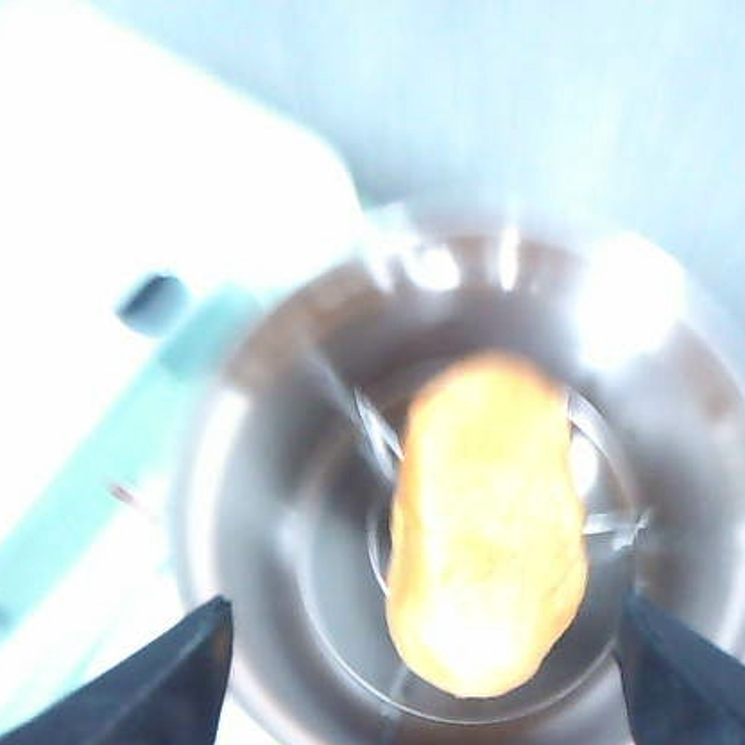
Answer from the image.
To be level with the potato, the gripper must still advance 0.067 meters.
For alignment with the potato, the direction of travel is right.
